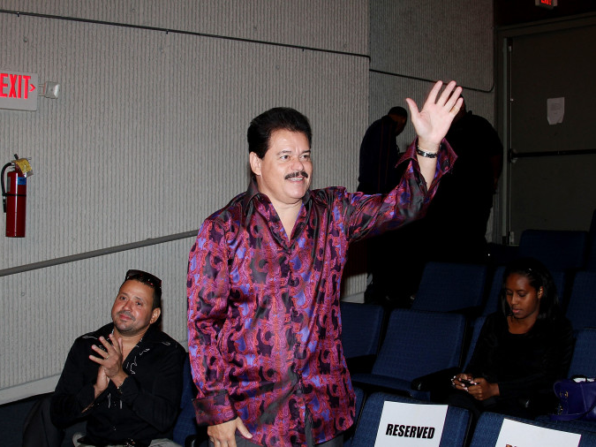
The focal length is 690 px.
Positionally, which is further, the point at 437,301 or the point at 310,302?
the point at 437,301

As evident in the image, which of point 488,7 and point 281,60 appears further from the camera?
point 488,7

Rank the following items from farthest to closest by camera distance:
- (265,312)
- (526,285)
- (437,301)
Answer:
(437,301), (526,285), (265,312)

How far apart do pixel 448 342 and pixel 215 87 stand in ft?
7.75

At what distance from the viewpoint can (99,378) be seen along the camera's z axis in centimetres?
264

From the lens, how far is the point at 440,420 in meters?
2.21

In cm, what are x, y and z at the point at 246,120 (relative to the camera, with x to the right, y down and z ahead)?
(-35, -71, 480)

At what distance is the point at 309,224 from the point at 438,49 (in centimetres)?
572

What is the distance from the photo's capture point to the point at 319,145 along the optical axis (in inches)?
202

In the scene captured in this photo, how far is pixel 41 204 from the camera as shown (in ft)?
13.4

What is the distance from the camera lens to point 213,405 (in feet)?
5.09

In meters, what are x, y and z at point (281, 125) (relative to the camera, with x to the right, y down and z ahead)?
(-0.04, -0.23, 1.66)

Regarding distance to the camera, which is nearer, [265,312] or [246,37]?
[265,312]

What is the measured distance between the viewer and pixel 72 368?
2753mm

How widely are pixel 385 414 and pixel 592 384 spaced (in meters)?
0.80

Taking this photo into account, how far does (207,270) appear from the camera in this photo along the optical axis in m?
1.56

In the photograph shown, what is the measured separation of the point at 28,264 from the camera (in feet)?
13.3

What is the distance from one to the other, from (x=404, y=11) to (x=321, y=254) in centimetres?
542

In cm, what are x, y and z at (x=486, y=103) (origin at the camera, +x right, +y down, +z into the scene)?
(206, -131, 754)

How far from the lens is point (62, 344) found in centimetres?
421

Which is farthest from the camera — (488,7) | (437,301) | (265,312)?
(488,7)

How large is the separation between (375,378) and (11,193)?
2.25 m

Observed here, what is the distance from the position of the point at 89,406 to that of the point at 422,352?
1.60 m
